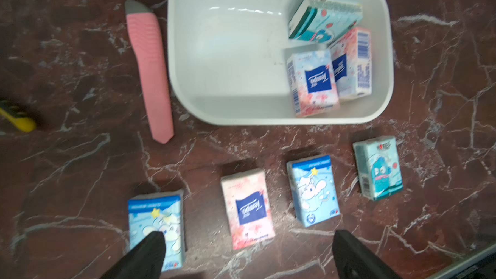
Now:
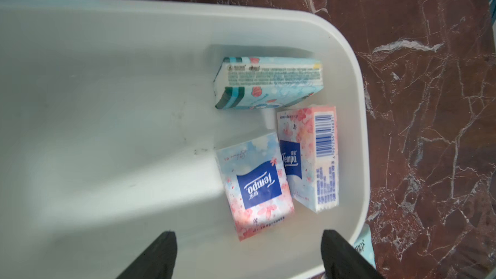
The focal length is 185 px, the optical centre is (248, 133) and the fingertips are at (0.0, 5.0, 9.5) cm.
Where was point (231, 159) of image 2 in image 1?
[302, 60]
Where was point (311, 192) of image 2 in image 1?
[353, 80]
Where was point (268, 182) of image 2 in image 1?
[324, 79]
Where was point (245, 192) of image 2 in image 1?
[309, 82]
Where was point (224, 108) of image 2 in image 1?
[295, 36]
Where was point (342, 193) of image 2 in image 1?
[374, 88]
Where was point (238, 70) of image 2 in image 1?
out of view
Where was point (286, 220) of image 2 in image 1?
[333, 109]
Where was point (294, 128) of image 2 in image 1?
[342, 46]
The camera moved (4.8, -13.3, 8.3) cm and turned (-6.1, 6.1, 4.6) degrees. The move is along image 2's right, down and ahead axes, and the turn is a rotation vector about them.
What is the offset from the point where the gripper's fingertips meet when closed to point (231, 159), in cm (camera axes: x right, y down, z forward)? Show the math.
In image 1: (302, 60)
Lens distortion: small
With the camera's turn undone = (302, 60) rotated by (6.1, -6.1, -4.6) degrees = (276, 35)
Disparity in y = 35 − 159 = -124 px
Pixels from centre = 35 − 133 = -98 px
Depth = (focal length × move down − pixels from centre × move ahead) / disparity = (185 × (-13.3) − (-98) × 8.3) / (-124) = (-2460.5 − (-813.4)) / (-124) = -1647.1 / (-124) = 13.3 cm
Right of the camera ≈ -1.2 cm
Down from the camera ≈ 1.7 cm
Offset = (right, down, depth) − fingertips = (-1.2, 1.7, 13.3) − (0.0, 5.0, 9.5) = (-1.2, -3.3, 3.8) cm
Between the fingers? no
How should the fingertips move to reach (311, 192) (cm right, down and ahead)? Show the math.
In image 1: (353, 80)
Lens distortion: small
With the camera's turn undone = (353, 80) rotated by (6.1, -6.1, -4.6) degrees = (327, 54)
Disparity in y = 54 − 192 = -138 px
Pixels from centre = 54 − 133 = -79 px
Depth = (focal length × move down − pixels from centre × move ahead) / disparity = (185 × (-13.3) − (-79) × 8.3) / (-138) = (-2460.5 − (-655.7)) / (-138) = -1804.8 / (-138) = 13.1 cm
Right of the camera ≈ 4.5 cm
Down from the camera ≈ 3.9 cm
Offset = (right, down, depth) − fingertips = (4.5, 3.9, 13.1) − (0.0, 5.0, 9.5) = (4.5, -1.1, 3.6) cm
Between the fingers? no
